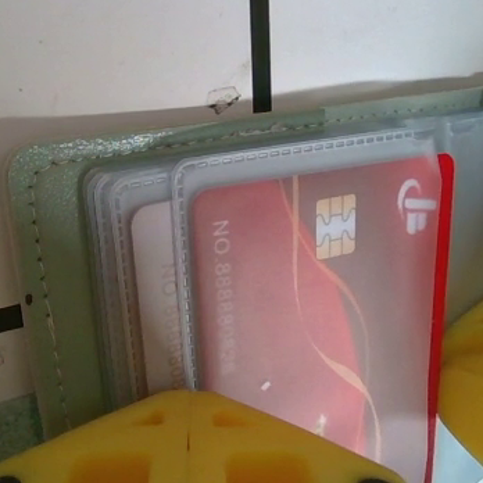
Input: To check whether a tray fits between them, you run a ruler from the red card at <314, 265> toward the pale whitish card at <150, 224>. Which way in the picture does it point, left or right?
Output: Left.
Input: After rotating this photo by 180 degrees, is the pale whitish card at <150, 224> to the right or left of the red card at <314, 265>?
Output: Right.
